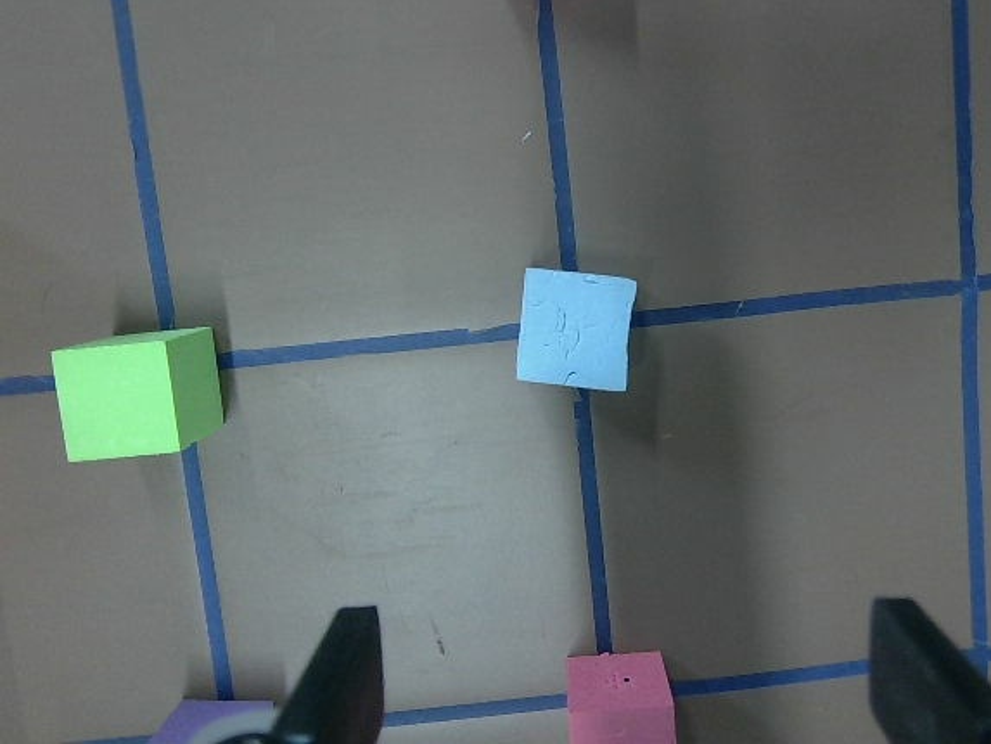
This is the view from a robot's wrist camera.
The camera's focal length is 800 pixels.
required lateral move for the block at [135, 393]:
left
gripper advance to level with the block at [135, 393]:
25.8 cm
